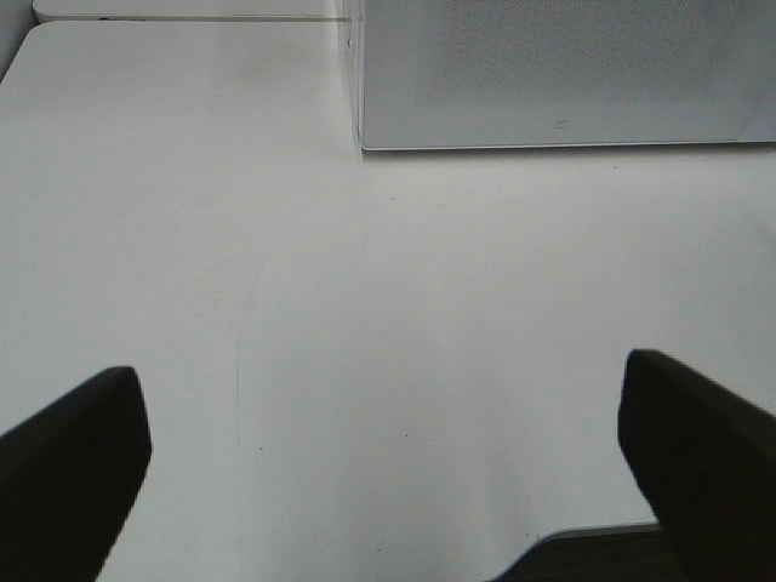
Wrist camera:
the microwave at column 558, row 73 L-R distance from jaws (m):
right 0.148
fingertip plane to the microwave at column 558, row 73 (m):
0.415
